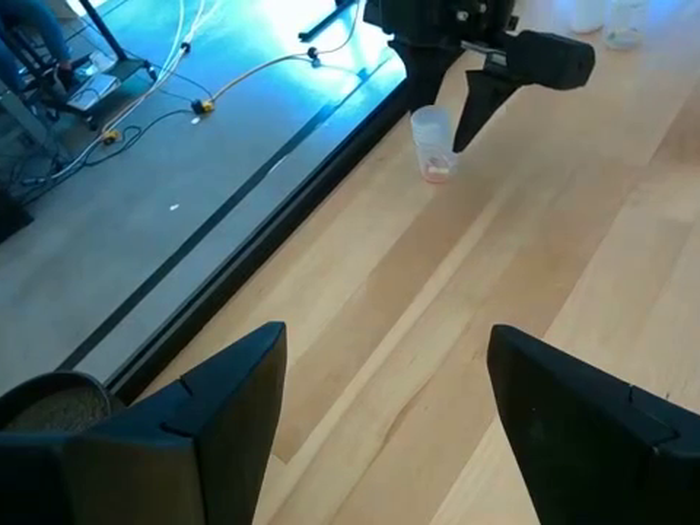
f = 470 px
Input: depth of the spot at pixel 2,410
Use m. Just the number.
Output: 0.285
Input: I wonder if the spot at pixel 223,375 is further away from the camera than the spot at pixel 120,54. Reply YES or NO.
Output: NO.
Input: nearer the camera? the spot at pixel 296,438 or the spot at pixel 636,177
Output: spot at pixel 296,438
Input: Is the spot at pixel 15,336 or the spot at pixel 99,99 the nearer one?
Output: spot at pixel 15,336
